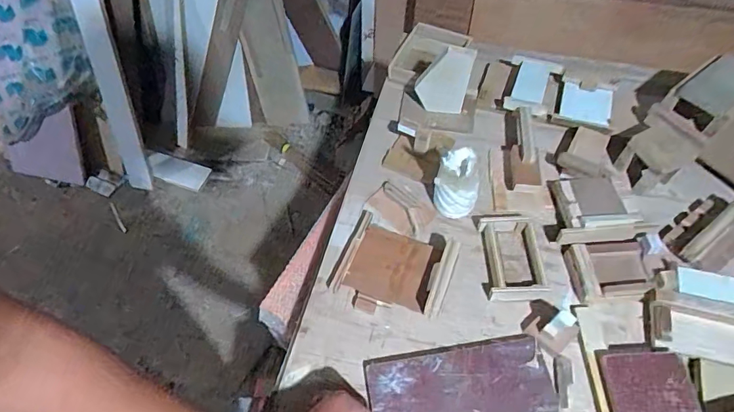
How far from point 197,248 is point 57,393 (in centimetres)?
134.3

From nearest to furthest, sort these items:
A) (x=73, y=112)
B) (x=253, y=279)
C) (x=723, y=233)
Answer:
(x=723, y=233)
(x=253, y=279)
(x=73, y=112)

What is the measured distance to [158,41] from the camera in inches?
69.62

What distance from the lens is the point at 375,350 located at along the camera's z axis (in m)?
0.622

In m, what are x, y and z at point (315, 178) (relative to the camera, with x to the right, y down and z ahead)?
(-0.188, -0.102, 1.716)

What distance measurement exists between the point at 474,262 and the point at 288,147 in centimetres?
121.5

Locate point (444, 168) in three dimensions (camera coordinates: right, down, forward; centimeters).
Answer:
(10.6, -5.1, 64.7)

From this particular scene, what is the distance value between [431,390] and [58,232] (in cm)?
161.8

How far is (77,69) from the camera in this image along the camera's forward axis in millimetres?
1580

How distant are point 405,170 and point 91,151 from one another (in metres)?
1.415

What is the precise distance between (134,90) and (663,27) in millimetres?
1782

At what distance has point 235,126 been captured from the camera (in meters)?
1.885

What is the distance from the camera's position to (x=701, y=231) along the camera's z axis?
2.168ft

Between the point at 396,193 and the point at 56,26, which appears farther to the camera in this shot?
the point at 56,26

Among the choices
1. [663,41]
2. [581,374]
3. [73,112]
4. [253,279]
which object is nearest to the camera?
[581,374]

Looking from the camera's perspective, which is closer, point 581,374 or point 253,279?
point 581,374

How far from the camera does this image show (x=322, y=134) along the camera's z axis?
5.857ft

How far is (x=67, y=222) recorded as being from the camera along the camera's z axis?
169.3cm

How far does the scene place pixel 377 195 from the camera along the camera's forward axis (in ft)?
2.452

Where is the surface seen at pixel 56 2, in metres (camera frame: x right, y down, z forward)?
(-0.969, -0.635, 1.468)

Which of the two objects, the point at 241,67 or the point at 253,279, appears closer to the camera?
the point at 253,279

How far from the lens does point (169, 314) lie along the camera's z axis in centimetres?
144.5

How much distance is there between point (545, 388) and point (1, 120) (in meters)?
1.965
